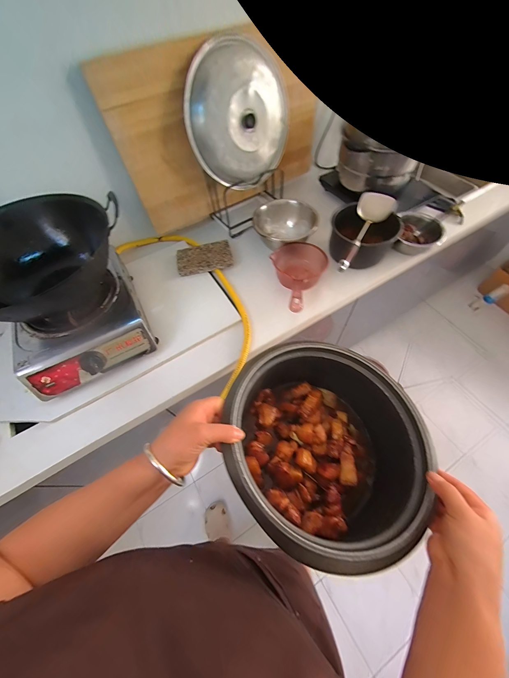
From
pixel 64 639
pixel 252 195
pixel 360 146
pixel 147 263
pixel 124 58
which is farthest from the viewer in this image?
pixel 252 195

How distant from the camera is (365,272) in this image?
0.82m

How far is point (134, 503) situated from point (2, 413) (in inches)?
22.97

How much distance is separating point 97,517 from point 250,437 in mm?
239

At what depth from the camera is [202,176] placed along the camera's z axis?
829 millimetres

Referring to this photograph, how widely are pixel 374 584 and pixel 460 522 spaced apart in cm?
104.6

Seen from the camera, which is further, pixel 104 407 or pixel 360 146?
pixel 360 146

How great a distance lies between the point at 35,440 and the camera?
0.61m

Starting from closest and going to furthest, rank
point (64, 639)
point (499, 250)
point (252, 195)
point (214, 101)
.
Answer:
1. point (64, 639)
2. point (214, 101)
3. point (252, 195)
4. point (499, 250)

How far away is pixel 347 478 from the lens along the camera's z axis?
1.317 ft

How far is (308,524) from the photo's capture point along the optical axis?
1.181ft

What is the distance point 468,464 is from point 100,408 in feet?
5.27

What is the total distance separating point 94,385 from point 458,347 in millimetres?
1911

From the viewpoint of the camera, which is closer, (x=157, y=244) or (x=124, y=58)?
(x=124, y=58)

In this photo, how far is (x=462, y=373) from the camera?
4.846 ft

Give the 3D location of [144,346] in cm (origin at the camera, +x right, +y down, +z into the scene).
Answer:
(-27.8, 1.8, 64.4)

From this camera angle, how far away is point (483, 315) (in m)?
1.66

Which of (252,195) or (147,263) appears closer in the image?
(147,263)

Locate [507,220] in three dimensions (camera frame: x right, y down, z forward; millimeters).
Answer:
(1536, -721, 1540)

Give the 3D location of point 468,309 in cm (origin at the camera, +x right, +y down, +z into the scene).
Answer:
(143.0, -20.0, 169.6)

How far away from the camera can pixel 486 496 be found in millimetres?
1140

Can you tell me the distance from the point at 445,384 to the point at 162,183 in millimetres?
1699

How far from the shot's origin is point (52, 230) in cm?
65.9
